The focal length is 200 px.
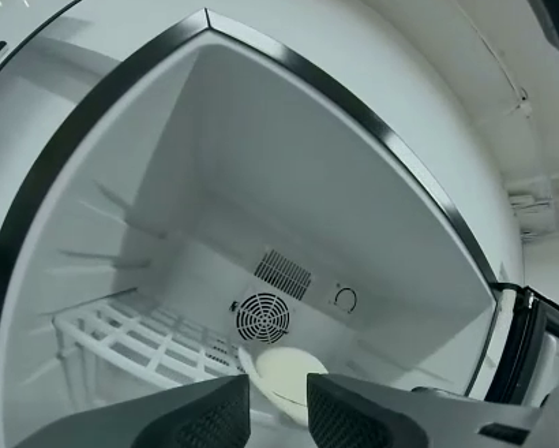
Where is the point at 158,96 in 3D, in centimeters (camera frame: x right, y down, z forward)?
(-6.5, -7.3, 10.1)

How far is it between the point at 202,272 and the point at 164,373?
17.1cm

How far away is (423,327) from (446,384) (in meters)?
0.083

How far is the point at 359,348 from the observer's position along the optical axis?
0.288 m

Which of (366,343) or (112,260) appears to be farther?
(366,343)

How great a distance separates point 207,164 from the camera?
0.219 meters

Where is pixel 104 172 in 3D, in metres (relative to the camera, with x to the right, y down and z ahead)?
(-0.091, -0.031, 0.092)

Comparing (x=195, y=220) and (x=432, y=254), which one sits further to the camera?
(x=195, y=220)

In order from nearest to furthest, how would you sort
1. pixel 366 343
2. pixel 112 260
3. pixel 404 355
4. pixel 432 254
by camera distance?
pixel 112 260
pixel 432 254
pixel 404 355
pixel 366 343

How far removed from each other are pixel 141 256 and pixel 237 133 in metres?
0.157

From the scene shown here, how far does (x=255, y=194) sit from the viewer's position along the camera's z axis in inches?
9.85

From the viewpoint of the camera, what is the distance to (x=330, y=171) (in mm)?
157

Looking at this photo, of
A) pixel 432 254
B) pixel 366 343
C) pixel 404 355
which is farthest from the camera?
pixel 366 343

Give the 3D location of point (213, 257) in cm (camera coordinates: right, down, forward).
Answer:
(-9.2, 4.4, 27.6)

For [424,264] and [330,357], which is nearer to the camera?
[424,264]

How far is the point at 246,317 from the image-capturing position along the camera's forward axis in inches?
10.39

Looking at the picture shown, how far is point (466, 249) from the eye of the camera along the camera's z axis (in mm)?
145

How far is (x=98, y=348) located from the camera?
0.277 feet

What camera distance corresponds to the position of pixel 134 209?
0.139 metres

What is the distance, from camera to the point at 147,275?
0.758 feet

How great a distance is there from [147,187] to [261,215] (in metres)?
0.174

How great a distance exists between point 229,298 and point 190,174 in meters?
0.170

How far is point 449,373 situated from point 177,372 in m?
0.280
